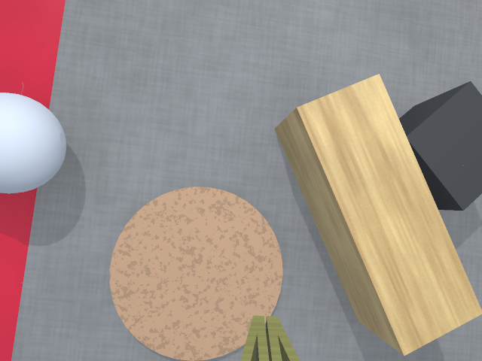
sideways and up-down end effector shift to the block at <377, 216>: Right 5.6 cm / up 3.3 cm
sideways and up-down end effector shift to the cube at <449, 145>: Right 9.5 cm / up 6.6 cm
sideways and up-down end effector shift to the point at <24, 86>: Left 13.1 cm / up 9.8 cm
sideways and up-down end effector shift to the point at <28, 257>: Left 12.5 cm / up 0.5 cm
